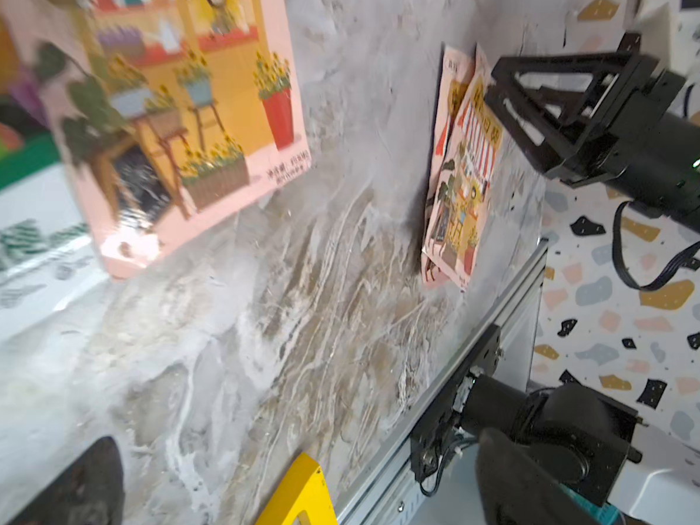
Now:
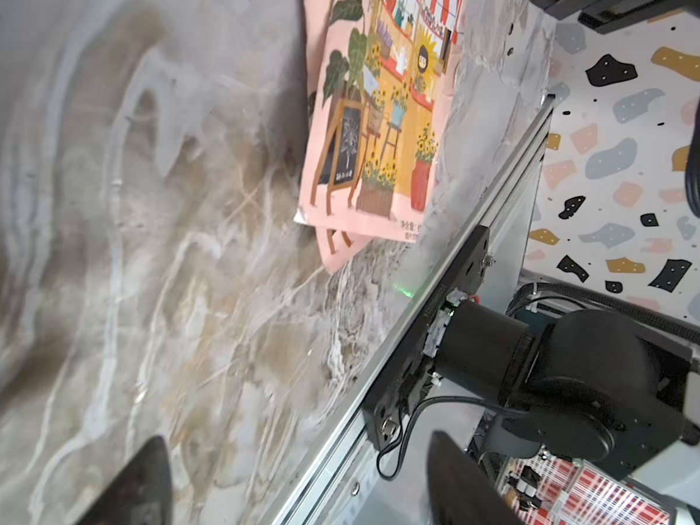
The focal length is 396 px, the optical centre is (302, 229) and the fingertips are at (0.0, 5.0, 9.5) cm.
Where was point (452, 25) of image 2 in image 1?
[487, 178]
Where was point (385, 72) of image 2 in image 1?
[459, 195]
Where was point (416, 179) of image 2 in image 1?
[467, 255]
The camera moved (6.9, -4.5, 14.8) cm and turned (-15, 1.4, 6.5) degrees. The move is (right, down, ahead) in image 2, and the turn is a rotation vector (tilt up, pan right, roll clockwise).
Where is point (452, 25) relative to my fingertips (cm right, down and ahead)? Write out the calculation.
In image 1: (487, 178)
Lens distortion: small, but non-square pixels can throw off triangulation
Estimated depth ≈ 20.1 cm
Right of the camera ≈ 7.6 cm
Down from the camera ≈ -9.7 cm
From the fingertips = (right, down, depth) − fingertips = (7.6, -9.7, 20.1) − (0.0, 5.0, 9.5) = (7.6, -14.7, 10.6) cm
Between the fingers? no
